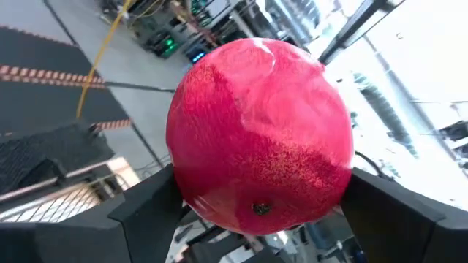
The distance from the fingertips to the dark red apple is 4.0 centimetres.
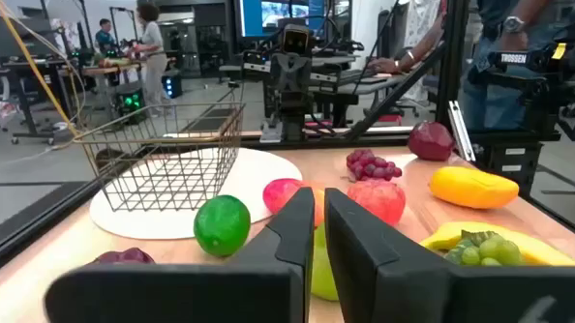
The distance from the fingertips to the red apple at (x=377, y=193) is 31.4 centimetres.
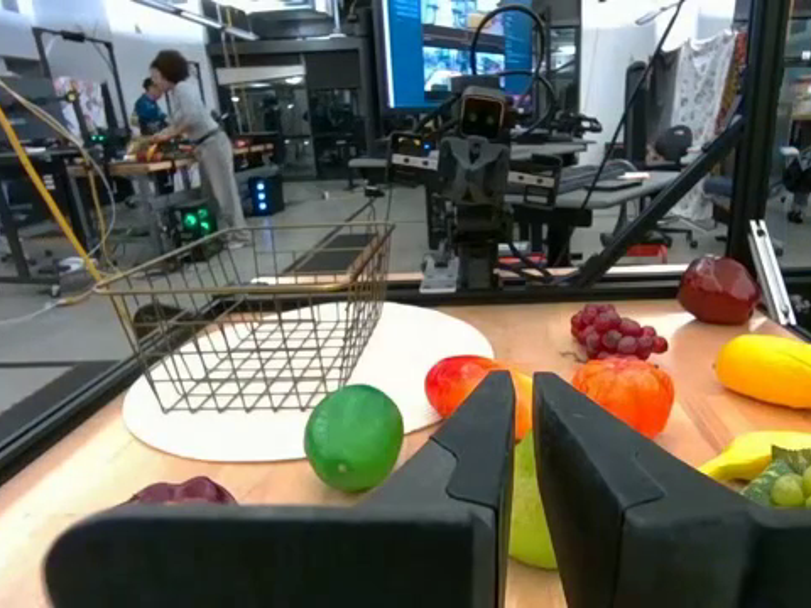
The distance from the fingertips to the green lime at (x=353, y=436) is 26.7 centimetres.
